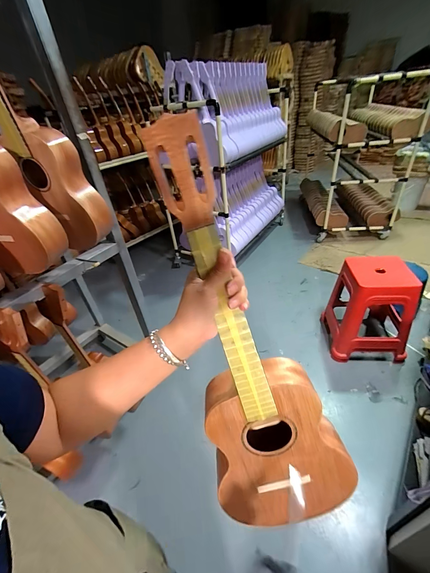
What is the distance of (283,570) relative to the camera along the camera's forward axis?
10.75 inches

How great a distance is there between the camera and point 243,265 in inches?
85.62

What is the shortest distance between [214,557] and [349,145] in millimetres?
2372

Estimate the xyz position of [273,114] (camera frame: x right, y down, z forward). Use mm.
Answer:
(439, -1294, 1954)

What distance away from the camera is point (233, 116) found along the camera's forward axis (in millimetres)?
1786

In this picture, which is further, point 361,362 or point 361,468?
point 361,362

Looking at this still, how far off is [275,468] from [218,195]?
1852 millimetres

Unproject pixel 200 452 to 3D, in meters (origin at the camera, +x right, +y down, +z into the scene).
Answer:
(-0.063, 0.722, 1.128)

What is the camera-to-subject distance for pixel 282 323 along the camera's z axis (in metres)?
1.668

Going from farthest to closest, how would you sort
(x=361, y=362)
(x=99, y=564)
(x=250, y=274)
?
(x=250, y=274), (x=361, y=362), (x=99, y=564)

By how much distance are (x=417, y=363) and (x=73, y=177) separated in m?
1.704

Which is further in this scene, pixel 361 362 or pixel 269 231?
pixel 269 231

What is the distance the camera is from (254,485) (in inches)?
16.90

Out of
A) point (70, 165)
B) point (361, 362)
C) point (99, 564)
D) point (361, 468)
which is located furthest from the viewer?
point (361, 362)

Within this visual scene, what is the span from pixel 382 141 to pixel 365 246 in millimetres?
791

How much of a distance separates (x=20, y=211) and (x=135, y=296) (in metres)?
0.678

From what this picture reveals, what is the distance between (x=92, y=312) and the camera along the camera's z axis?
5.357ft

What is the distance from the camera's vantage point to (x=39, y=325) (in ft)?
4.515

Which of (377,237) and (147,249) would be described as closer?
(377,237)

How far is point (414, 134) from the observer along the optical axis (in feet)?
6.037

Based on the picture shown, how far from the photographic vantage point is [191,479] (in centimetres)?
106.1

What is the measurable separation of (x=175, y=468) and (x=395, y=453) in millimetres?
876

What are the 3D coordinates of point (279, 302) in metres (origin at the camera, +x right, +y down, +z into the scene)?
(0.446, 0.108, 1.808)
